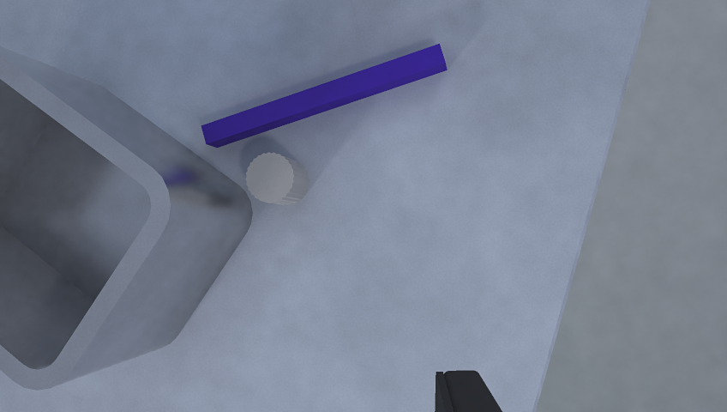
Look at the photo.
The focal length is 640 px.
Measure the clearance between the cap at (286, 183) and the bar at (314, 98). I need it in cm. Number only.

1.9

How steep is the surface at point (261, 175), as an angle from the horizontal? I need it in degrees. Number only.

0

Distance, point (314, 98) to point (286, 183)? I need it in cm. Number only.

5.2

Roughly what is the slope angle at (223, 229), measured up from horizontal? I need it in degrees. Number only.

90

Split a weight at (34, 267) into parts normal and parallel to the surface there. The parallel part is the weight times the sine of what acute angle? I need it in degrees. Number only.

90

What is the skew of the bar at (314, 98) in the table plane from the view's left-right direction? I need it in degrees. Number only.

17

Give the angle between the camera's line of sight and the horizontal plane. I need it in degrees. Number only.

79

